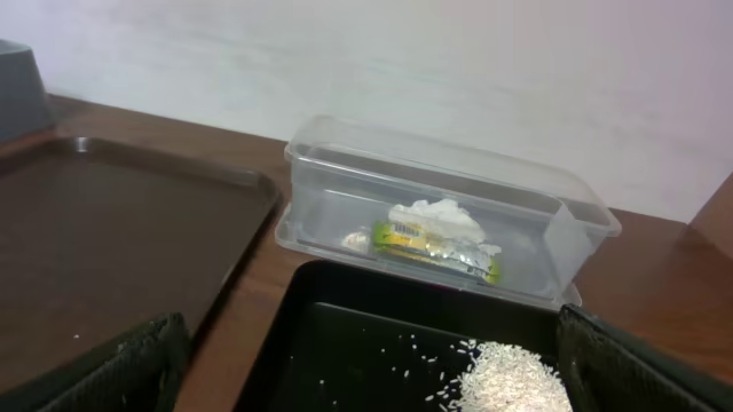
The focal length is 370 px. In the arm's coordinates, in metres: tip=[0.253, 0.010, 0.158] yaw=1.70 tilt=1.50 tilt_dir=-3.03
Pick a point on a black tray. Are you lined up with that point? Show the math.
Black tray: pixel (352, 308)
Spot straight below the gripper: below the image
Gap right in the image ≈ 0.016 m
Gap up in the image ≈ 0.174 m
Image right, in the arm's axes = (cos(yaw), sin(yaw)) = (cos(1.70), sin(1.70)) = (-0.129, 0.992)
Image up, in the arm's axes = (-sin(yaw), cos(yaw)) = (-0.992, -0.129)
Move = gap right * image right + gap up * image up = 0.016 * (-0.129, 0.992) + 0.174 * (-0.992, -0.129) = (-0.175, -0.007) m
Target = tip + move = (0.253, 0.010) + (-0.175, -0.007) = (0.078, 0.003) m
Length of the move = sqrt((-0.175)^2 + (-0.007)^2) = 0.175 m
Lined up (within 0.02 m)? 0.175 >= 0.02, so no
